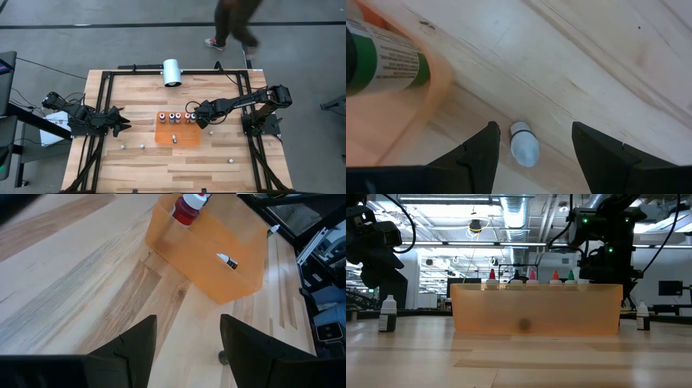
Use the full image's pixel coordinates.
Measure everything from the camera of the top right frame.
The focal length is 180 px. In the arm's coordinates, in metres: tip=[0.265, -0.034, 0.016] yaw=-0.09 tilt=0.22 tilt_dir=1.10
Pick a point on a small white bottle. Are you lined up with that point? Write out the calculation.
Small white bottle: at (523, 144)
Going straight down, the gripper lands at: (529, 114)
Gap right in the image ≈ -0.008 m
Gap up in the image ≈ -0.009 m
Image right, in the arm's axes = (cos(yaw), sin(yaw)) = (cos(-0.09), sin(-0.09)) = (0.996, -0.090)
Image up, in the arm's axes = (-sin(yaw), cos(yaw)) = (0.090, 0.996)
Move = gap right * image right + gap up * image up = -0.008 * (0.996, -0.090) + (-0.009) * (0.090, 0.996) = (-0.009, -0.008) m
Goal = tip + move = (0.265, -0.034) + (-0.009, -0.008) = (0.256, -0.042) m
Length of the move = sqrt((-0.009)^2 + (-0.008)^2) = 0.012 m
Lined up (within 0.02 m)? 0.012 < 0.02, so yes
